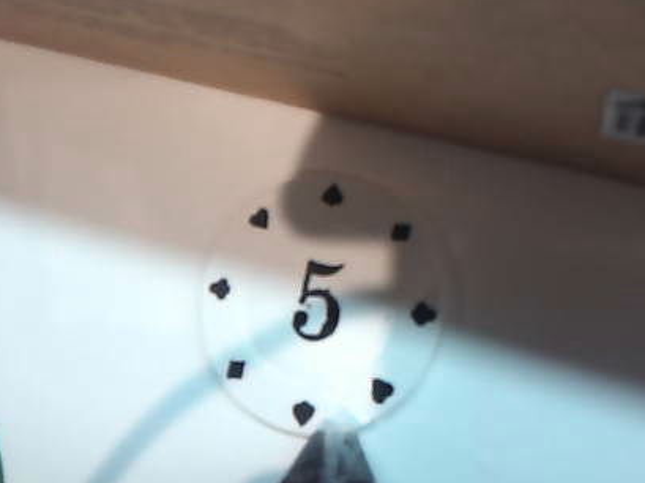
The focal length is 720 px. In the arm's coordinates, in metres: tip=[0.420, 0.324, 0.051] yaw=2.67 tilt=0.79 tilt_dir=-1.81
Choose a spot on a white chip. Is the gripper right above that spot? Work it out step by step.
White chip: at (316, 307)
Going straight down, the gripper lands at: (356, 424)
Error right in the picture: about -0.007 m
Error up in the picture: about 0.016 m
Picture right, in the arm's axes = (cos(yaw), sin(yaw)) = (cos(2.67), sin(2.67)) = (-0.891, 0.454)
Picture up, in the arm's axes = (-sin(yaw), cos(yaw)) = (-0.454, -0.891)
Move = error right * picture right + error up * picture up = -0.007 * (-0.891, 0.454) + 0.016 * (-0.454, -0.891) = (-0.001, -0.017) m
Target = tip + move = (0.420, 0.324) + (-0.001, -0.017) = (0.419, 0.307) m
Length of the move = sqrt((-0.001)^2 + (-0.017)^2) = 0.017 m
Lined up (within 0.02 m)? 0.017 < 0.02, so yes
